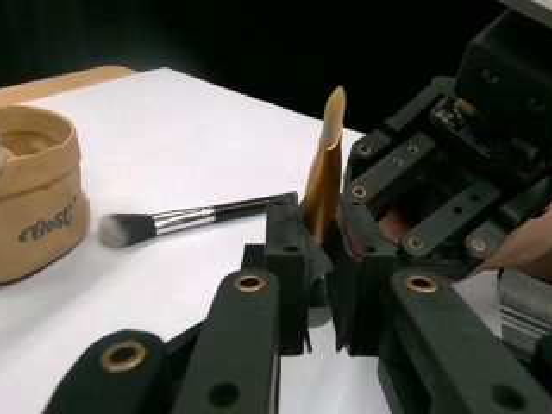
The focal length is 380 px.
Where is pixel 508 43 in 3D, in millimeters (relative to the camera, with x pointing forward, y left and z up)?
(121, -76, 53)

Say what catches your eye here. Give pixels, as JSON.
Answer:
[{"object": "slim stick", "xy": [321, 169]}]

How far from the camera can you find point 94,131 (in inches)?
14.95

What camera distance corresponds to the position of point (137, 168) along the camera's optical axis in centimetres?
34.0

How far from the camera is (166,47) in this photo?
1034 millimetres

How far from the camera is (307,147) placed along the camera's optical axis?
1.422ft

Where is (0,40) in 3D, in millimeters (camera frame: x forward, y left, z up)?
(1351, 999, 605)

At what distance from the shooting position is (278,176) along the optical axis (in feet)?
1.21

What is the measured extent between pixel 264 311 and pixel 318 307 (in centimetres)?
3.8

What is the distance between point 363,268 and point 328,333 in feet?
0.55

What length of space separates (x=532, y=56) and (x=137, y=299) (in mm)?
221

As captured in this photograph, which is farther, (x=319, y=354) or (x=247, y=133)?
(x=247, y=133)

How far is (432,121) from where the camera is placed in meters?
0.15

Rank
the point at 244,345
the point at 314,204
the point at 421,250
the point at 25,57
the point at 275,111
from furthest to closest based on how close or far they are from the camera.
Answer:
the point at 25,57 → the point at 275,111 → the point at 421,250 → the point at 314,204 → the point at 244,345

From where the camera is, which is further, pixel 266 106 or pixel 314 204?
pixel 266 106

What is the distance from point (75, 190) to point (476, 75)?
8.63 inches

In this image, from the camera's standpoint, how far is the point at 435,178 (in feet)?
0.55

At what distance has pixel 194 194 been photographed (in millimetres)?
322
